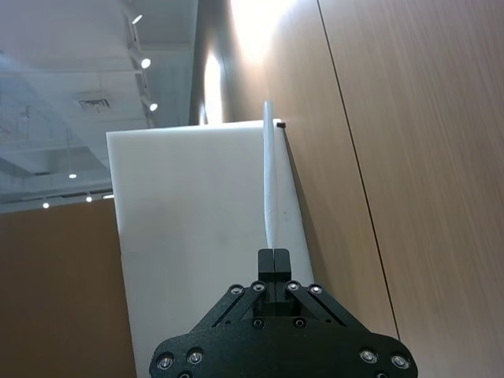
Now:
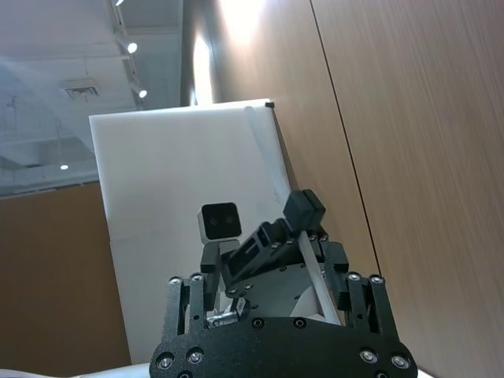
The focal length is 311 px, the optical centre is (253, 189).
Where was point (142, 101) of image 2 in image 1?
[152, 113]
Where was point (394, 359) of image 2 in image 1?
on the gripper
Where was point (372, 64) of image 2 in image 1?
[384, 94]
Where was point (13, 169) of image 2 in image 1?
[23, 177]
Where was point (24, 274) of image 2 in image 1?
[36, 285]
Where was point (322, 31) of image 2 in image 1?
[336, 59]
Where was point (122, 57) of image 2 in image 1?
[135, 72]
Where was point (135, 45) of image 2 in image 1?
[148, 60]
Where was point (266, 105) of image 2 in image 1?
[277, 125]
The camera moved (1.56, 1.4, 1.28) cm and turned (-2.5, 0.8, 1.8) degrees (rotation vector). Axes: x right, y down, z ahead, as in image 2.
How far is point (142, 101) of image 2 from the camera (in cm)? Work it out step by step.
Same point in image 1: (152, 113)
Lens distortion: small
Without the rotation = (152, 113) rotated by (2.5, -0.8, -1.8) degrees = (143, 101)
Shift in x = 143 - 142 = 1 px, too small to triangulate
Depth by eye: about 425.7 cm
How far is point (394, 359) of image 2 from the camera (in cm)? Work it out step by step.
Same point in image 1: it moves with the camera, so can't triangulate
Depth by eye: about 10.9 cm
